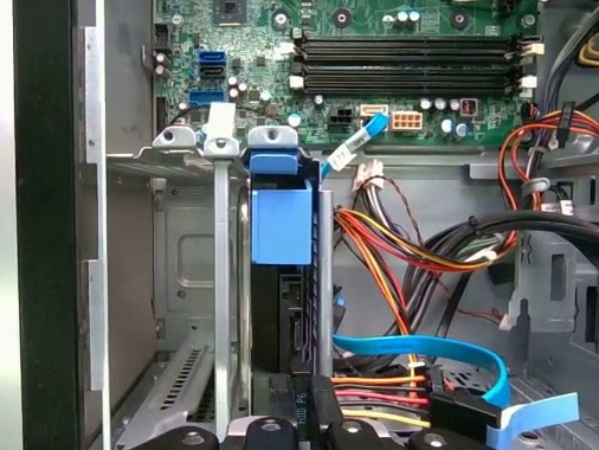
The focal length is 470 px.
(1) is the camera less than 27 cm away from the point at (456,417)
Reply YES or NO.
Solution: YES.
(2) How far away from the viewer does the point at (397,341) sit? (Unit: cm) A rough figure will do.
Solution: 21 cm.
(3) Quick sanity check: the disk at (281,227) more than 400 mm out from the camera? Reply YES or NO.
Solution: NO.
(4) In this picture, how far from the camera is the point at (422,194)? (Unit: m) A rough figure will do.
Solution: 0.32 m.
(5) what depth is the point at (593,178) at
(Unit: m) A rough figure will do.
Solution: 0.26 m.
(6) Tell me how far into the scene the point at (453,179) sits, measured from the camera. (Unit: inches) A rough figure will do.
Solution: 13 in.
